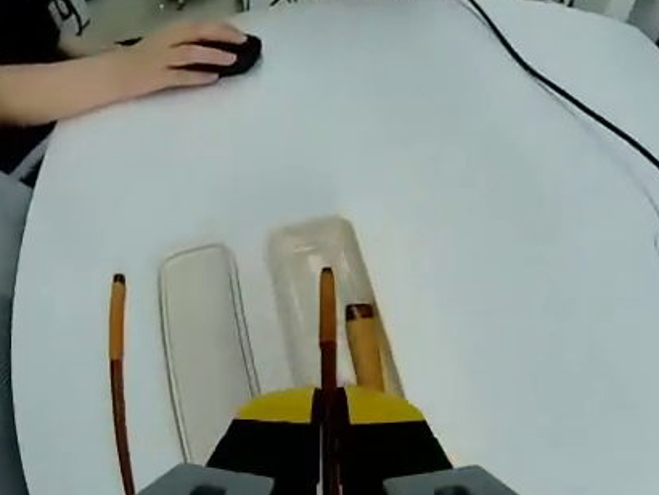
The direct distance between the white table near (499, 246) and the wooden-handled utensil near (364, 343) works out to 11 centimetres.
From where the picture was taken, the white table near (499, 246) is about 21 centimetres away.
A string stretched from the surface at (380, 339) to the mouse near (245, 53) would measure 29 centimetres.
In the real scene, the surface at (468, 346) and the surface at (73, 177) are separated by 36 centimetres, point to point.
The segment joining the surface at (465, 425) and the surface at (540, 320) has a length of 8 centimetres.
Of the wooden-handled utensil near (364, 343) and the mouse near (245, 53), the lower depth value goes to the wooden-handled utensil.
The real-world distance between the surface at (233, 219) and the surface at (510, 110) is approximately 27 centimetres.
